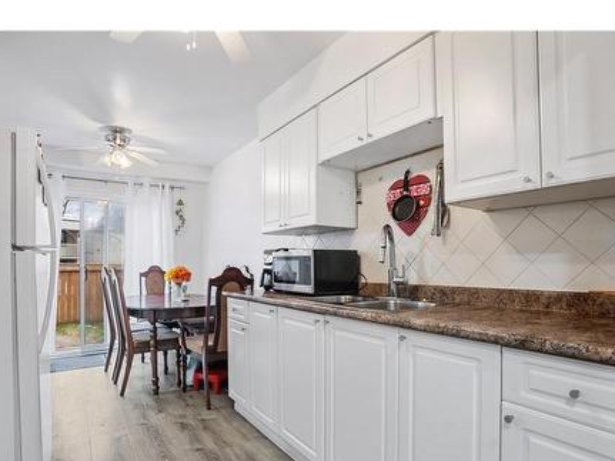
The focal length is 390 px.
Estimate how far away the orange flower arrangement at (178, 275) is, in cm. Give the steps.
Endpoints: (165, 274), (192, 274)
Real span ~ 27.7 cm
Span in pixels = 192 - 165 = 27 px
Distance from the camera = focal length * real span / span in pixels = 390 * 27.7 / 27 = 400.1 cm
